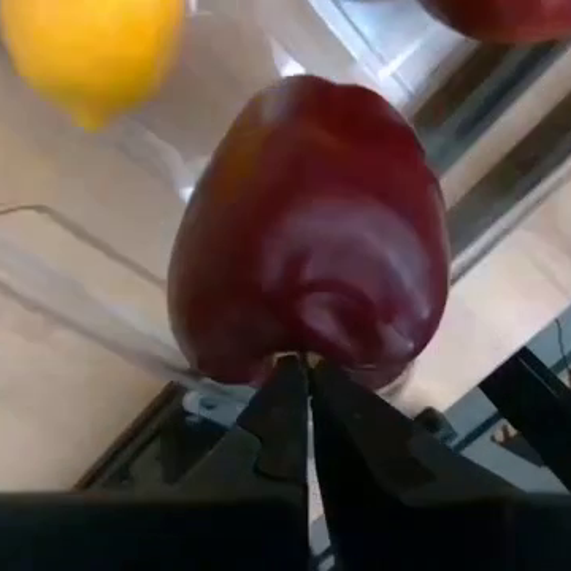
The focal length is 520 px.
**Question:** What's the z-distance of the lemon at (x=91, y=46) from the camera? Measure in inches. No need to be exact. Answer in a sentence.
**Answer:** The distance between the lens and the lemon at (x=91, y=46) is 5 inches.

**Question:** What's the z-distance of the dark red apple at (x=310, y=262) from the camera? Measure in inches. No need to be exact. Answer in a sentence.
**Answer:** The distance between the lens and the dark red apple at (x=310, y=262) is 4 inches.

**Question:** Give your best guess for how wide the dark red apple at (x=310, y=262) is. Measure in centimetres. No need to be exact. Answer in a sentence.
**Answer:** The span of the dark red apple at (x=310, y=262) from edge to edge is 6 centimetres.

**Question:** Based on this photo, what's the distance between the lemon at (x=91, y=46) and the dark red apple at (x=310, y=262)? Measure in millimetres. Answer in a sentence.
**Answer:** Measured in 3D, the distance from the lemon at (x=91, y=46) to the dark red apple at (x=310, y=262) is 86 millimetres.

